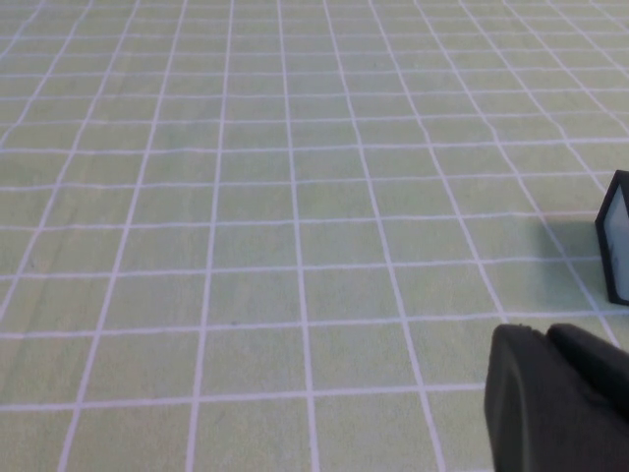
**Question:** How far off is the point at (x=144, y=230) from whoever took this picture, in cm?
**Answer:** 34 centimeters or so.

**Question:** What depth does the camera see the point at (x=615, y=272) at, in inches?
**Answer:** 12 inches.

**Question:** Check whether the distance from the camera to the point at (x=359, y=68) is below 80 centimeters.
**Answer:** yes

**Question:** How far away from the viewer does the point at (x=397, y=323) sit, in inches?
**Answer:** About 11 inches from the camera.

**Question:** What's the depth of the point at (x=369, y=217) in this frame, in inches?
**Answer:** It's about 14 inches away.

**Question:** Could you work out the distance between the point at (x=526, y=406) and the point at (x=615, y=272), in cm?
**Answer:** Looks like 27 centimeters.

